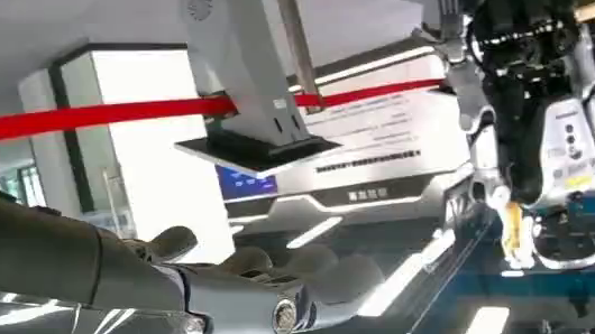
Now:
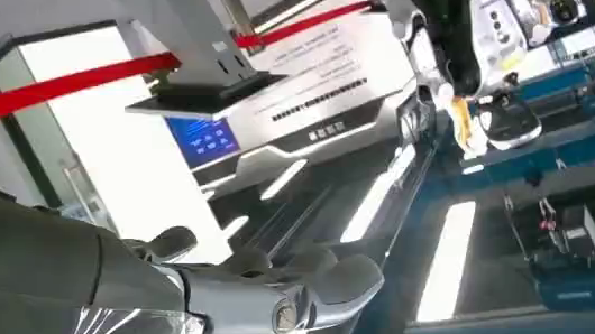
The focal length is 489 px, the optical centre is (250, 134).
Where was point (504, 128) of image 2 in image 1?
[557, 247]
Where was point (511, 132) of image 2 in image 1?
[564, 253]
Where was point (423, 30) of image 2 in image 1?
[491, 127]
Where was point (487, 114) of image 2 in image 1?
[541, 228]
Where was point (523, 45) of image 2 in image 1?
out of view
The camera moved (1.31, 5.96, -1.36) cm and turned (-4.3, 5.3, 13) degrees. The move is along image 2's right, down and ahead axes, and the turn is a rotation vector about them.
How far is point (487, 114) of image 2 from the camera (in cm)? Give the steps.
Match in image 1: (541, 228)
Lens distortion: small
With the camera's turn undone = (541, 228) rotated by (4.3, -5.3, -13) degrees = (490, 128)
Disparity in y = 128 - 114 = 14 px
Pixels from centre = 128 - 134 = -6 px
Depth = (focal length × move down - pixels from centre × move ahead) / disparity = (489 × 5.96 - (-6) × (-1.36)) / 14 = (2914.44 - 8.16) / 14 = 2906.28 / 14 = 207.6 cm
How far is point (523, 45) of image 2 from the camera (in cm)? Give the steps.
Match in image 1: out of view, so can't triangulate
Depth ≈ 191.7 cm
